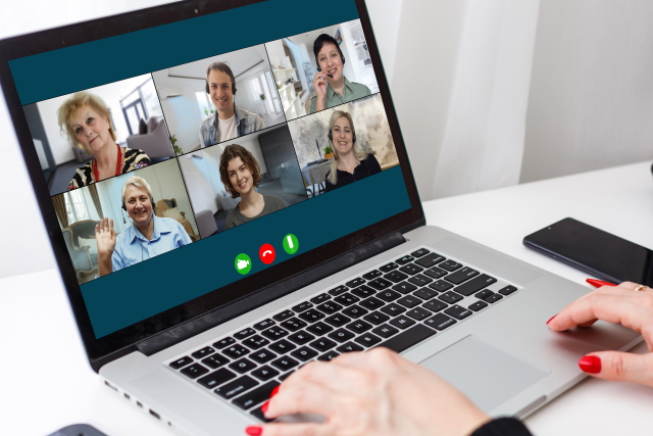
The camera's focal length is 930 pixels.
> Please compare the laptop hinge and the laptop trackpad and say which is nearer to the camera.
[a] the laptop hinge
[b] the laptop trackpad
b
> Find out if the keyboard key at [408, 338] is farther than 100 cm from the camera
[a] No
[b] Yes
a
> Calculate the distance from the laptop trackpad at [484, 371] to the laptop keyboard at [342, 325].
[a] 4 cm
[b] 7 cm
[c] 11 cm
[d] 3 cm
c
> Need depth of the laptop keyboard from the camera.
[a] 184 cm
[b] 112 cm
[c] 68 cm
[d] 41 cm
c
